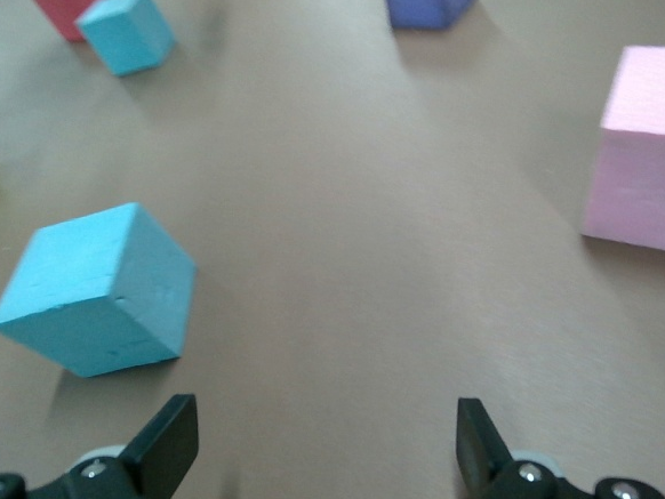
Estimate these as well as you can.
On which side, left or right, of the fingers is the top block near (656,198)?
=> right
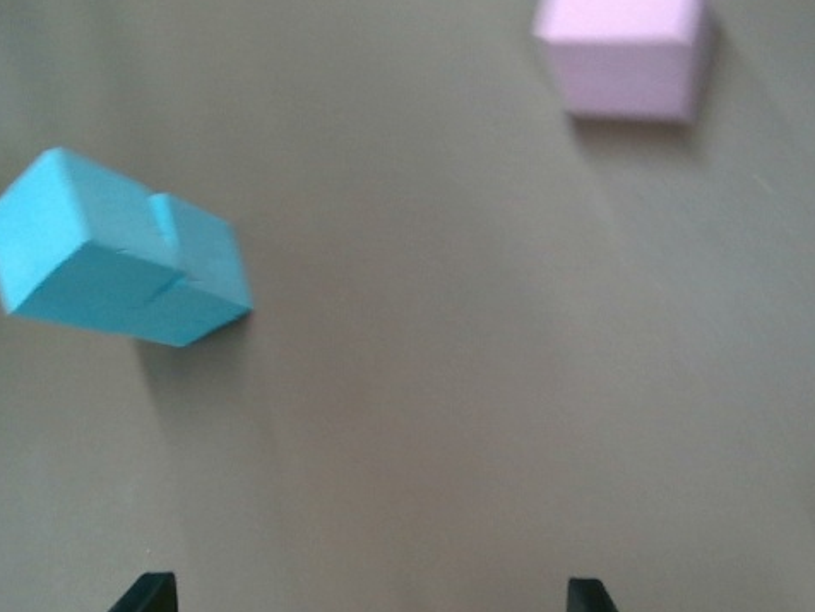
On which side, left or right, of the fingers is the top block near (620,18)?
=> right
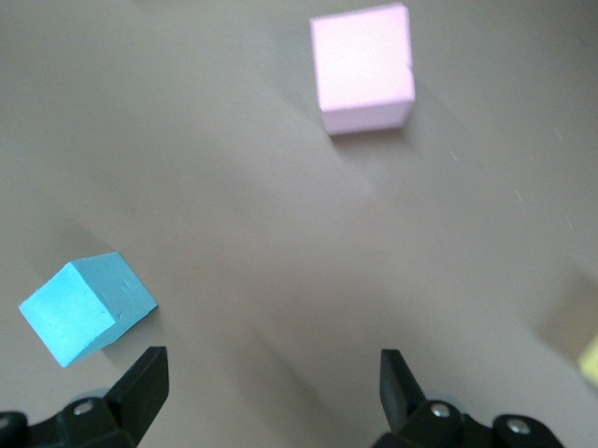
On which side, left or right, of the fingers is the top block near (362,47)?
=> right
